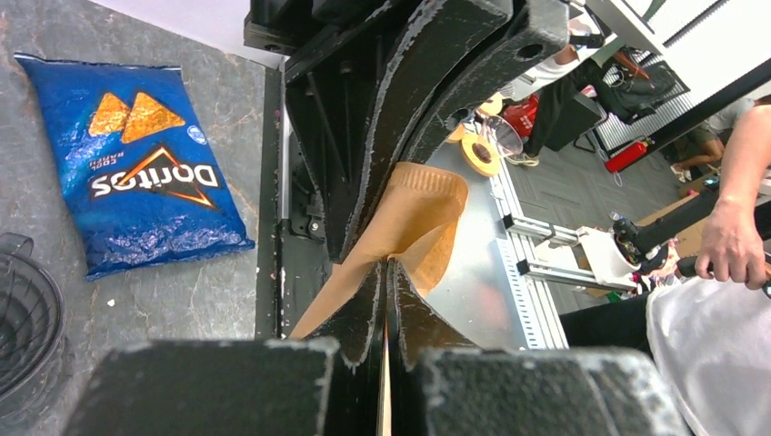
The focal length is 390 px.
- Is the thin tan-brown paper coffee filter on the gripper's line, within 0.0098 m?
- no
